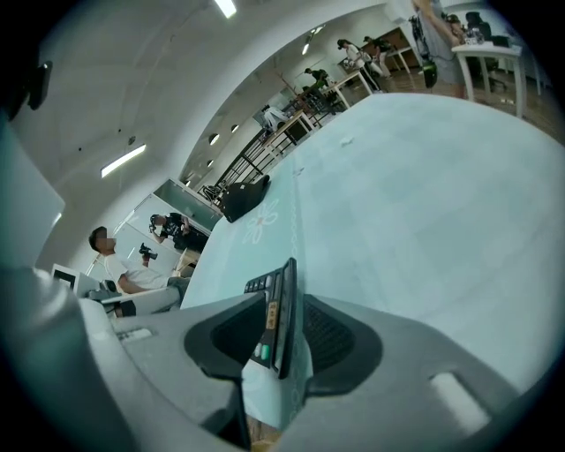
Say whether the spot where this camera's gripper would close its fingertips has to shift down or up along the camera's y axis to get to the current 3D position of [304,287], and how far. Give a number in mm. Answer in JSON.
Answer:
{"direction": "down", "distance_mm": 26}

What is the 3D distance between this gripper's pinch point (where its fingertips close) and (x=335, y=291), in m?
0.072

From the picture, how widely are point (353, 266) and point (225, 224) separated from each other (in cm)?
68.5

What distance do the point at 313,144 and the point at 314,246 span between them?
0.421m

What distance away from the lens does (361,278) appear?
0.124m

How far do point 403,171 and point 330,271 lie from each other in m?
0.172

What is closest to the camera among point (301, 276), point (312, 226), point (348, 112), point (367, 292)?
point (367, 292)

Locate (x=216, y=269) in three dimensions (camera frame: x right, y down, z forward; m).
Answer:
(-0.233, 0.146, 0.419)

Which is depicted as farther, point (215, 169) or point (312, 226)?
point (215, 169)

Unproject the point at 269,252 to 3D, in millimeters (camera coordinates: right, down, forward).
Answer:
(-30, 51, 262)

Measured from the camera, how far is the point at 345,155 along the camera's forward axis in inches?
10.18

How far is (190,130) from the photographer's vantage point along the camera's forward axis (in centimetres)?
258.2

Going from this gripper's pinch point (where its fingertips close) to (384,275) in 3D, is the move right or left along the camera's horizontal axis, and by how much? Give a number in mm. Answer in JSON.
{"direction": "right", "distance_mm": 104}

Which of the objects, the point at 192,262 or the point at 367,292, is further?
the point at 192,262

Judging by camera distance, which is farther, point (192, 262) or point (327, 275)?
point (192, 262)

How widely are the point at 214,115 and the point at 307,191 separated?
388.4cm

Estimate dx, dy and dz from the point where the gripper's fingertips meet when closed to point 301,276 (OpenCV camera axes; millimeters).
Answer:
(30, 16, 71)

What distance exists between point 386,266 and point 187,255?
2545 millimetres

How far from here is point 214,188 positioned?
3115 mm

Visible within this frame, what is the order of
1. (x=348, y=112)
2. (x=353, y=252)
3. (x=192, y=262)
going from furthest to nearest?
1. (x=192, y=262)
2. (x=348, y=112)
3. (x=353, y=252)

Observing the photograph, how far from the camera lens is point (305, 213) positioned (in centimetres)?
25.1

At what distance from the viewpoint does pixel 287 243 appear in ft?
0.790

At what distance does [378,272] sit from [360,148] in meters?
0.252

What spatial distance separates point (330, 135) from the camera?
1.258 feet

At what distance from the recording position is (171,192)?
3.249 metres

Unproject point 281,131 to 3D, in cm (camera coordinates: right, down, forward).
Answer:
(-6.1, -167.3, 204.5)

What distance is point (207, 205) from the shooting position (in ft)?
13.371
